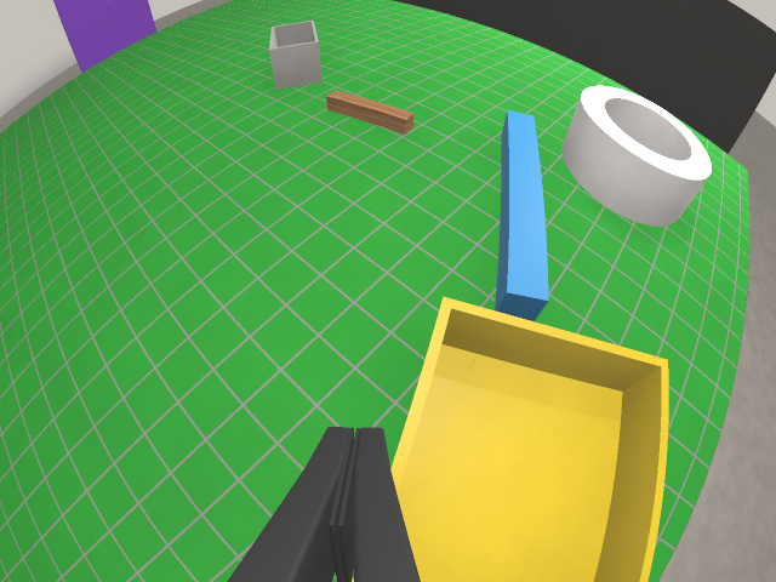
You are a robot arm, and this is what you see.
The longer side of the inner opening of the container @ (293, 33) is 0.067 m.
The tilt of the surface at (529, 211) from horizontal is 0 degrees.
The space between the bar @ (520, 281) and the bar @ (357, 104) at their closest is 0.068 m.
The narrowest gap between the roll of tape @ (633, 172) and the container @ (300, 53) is 0.220 m.
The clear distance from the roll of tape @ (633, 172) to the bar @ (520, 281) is 0.029 m.
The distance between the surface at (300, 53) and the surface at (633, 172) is 0.282 m.
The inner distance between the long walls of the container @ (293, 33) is 0.038 m.
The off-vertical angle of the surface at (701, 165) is 90 degrees.
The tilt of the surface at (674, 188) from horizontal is 90 degrees.
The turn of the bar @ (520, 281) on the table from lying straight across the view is 78 degrees.
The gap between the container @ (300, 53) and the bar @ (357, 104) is 0.047 m.
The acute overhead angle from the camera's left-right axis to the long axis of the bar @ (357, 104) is 31 degrees.
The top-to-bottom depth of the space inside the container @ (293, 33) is 0.039 m.
